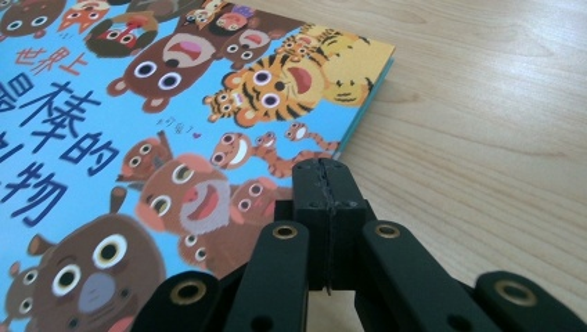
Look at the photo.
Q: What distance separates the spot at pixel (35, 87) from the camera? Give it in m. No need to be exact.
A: 0.15 metres
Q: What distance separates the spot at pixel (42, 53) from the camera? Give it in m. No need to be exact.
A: 0.16 metres
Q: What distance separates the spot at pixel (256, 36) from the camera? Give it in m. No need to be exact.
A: 0.15 metres
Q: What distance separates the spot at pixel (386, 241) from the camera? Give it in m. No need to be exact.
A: 0.07 metres
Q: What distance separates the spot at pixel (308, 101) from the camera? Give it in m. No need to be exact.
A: 0.13 metres
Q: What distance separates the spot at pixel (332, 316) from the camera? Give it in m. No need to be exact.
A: 0.09 metres
